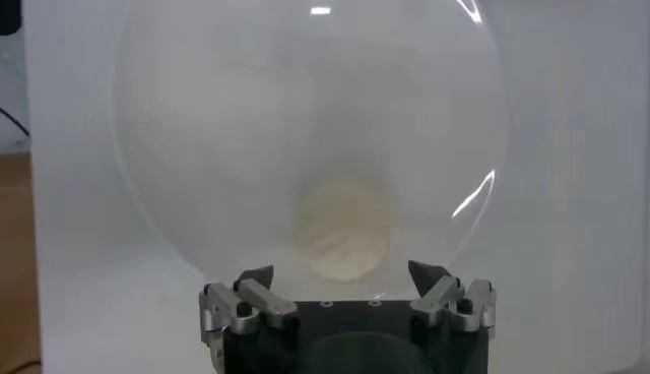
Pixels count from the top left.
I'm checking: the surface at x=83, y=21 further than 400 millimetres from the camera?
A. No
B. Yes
A.
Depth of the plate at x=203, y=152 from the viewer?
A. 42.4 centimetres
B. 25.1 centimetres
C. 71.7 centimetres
B.
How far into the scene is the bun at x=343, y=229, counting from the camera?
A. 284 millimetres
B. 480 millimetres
A.
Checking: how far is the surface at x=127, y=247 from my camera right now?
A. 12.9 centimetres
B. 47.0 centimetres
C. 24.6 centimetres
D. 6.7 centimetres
C.
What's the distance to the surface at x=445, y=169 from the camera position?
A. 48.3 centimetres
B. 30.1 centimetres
B.
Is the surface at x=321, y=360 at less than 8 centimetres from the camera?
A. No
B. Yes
A.
